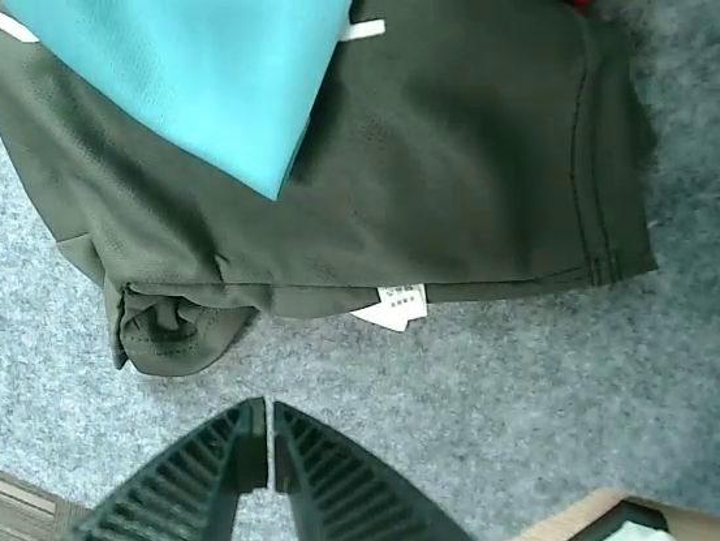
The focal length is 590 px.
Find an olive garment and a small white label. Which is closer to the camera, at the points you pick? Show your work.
Olive garment: pixel (475, 146), depth ≈ 16.1 cm
Small white label: pixel (402, 305), depth ≈ 20.1 cm
Comparison: 16.1 < 20.1
Answer: olive garment
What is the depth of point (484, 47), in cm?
14.5
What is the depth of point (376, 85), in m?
0.15
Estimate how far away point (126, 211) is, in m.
0.20
